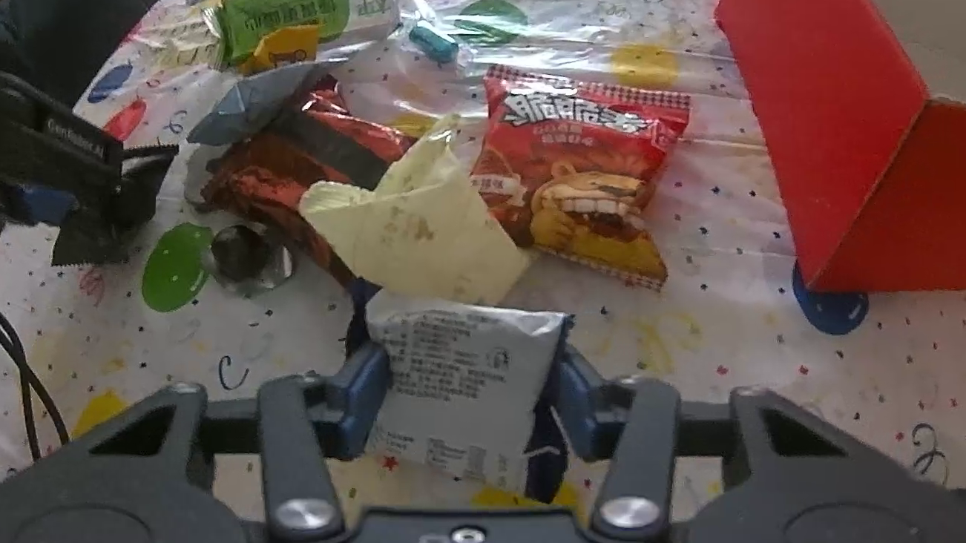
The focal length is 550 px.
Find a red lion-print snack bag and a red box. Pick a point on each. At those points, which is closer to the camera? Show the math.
Red lion-print snack bag: pixel (570, 161), depth ≈ 21.0 cm
Red box: pixel (904, 178), depth ≈ 13.6 cm
Comparison: 13.6 < 21.0
Closer to the camera: red box
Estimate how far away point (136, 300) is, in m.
0.231
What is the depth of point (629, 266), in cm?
19.6
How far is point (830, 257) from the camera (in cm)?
17.6
